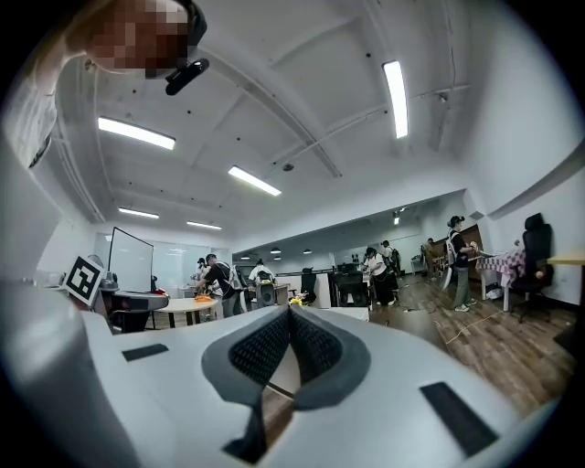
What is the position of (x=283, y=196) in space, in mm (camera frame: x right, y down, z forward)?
(-258, -1295, 4295)

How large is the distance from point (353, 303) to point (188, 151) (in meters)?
4.29

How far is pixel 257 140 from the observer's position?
91.50 inches

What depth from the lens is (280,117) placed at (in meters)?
1.77

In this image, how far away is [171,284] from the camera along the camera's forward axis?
11.771 feet

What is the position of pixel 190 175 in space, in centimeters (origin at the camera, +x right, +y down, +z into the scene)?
(-259.6, -160.5, 289.7)

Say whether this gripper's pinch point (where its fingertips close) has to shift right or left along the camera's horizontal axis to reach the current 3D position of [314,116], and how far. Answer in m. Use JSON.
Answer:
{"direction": "right", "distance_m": 0.383}

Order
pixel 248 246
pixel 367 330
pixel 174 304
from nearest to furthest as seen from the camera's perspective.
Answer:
1. pixel 367 330
2. pixel 174 304
3. pixel 248 246

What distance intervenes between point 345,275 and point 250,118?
10.091ft

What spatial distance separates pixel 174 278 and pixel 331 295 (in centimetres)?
495.1

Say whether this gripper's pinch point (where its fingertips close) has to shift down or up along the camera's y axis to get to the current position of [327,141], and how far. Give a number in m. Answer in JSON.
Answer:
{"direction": "up", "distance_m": 1.894}

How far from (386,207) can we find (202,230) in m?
6.08

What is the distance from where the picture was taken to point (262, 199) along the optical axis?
4.54 m

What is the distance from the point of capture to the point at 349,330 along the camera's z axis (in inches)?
2.55

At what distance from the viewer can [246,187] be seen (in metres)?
3.81

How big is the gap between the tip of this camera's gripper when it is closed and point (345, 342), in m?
0.06

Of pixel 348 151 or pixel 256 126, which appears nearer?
pixel 256 126

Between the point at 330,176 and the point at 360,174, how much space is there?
2.638 feet

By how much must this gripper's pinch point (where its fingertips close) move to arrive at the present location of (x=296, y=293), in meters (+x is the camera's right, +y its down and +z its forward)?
(0.129, 1.403, 3.309)

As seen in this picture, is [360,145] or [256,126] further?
[360,145]

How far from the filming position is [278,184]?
3732 mm

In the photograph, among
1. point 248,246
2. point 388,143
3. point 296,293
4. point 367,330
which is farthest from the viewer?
point 248,246

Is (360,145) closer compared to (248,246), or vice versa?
(360,145)

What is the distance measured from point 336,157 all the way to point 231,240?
5.22m

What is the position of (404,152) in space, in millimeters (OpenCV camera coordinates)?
(2399, -1822, 2176)

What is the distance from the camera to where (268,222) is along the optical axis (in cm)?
459.6

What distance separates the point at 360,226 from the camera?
4.95m
